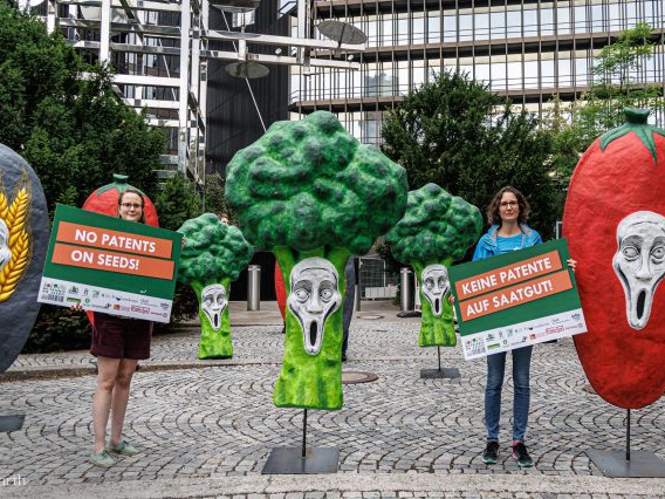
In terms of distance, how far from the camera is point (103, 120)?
37.3 ft

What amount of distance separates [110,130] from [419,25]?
991 inches

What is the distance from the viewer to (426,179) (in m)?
17.8

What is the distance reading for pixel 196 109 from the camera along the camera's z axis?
20.8 m

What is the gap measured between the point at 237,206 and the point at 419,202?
441 centimetres

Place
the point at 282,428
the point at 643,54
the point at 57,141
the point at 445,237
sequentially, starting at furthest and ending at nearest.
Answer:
the point at 643,54
the point at 57,141
the point at 445,237
the point at 282,428

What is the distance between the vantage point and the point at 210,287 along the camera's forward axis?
8630 millimetres

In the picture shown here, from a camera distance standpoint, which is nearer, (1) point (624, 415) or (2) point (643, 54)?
(1) point (624, 415)

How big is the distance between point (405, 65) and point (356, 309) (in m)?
17.8

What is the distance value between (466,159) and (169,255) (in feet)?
48.8

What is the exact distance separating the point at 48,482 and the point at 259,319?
1328 centimetres

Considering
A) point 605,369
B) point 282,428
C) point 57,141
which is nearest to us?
point 605,369

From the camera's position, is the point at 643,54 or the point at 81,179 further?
the point at 643,54

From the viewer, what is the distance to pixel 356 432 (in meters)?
4.76

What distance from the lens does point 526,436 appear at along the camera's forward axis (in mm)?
4571

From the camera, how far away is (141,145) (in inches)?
456

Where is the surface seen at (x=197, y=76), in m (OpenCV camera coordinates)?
(-4.58, -5.88, 19.89)

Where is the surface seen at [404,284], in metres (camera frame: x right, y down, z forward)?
(2.42, 1.16, 19.15)

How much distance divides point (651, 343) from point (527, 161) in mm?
15097

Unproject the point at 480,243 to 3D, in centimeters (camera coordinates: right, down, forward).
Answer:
(112, -5, 427)

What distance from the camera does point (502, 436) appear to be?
4.59 metres

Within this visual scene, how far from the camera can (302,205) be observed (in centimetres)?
382

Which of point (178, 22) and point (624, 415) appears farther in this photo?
point (178, 22)
